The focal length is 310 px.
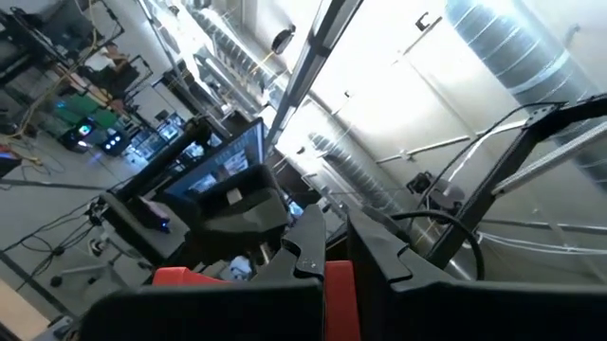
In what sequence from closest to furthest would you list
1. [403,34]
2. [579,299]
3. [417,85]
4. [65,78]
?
[579,299] < [403,34] < [417,85] < [65,78]

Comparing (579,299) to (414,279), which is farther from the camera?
(414,279)

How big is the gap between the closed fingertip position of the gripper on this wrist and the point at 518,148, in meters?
0.676

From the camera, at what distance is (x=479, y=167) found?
2733 mm

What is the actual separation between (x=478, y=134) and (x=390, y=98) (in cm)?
88.1

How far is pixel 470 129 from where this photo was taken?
2.568 metres

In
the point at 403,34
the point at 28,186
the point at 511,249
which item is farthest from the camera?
the point at 511,249

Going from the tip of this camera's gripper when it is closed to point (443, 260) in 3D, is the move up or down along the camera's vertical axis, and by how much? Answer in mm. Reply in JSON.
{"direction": "down", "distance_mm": 147}

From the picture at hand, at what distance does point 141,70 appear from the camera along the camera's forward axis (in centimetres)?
473.6

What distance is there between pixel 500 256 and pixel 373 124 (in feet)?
6.822

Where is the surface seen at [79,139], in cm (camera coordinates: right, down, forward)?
(-330.4, -49.4, 443.3)

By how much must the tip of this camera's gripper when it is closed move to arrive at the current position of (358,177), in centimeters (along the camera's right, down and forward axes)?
(68.7, 3.5, 401.2)

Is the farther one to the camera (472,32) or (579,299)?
(472,32)

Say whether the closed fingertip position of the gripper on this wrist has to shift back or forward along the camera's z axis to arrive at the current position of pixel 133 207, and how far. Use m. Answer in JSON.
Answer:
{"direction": "forward", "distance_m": 0.957}

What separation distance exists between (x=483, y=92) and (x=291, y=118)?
2.278 meters

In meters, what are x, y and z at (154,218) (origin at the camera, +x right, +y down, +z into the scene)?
(-0.542, 0.160, 1.092)

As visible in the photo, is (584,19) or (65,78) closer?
(584,19)

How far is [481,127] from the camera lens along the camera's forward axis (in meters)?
2.497

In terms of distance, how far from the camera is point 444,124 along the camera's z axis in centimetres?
275.3

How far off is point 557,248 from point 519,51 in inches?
84.93

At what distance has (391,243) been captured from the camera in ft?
0.257

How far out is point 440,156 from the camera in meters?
3.104

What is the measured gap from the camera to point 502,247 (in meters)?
3.324

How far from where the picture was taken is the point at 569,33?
4.980 ft

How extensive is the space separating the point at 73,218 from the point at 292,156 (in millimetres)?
2821

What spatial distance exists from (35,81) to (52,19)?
970mm

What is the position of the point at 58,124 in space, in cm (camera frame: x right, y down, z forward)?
(-347.0, -68.8, 425.9)
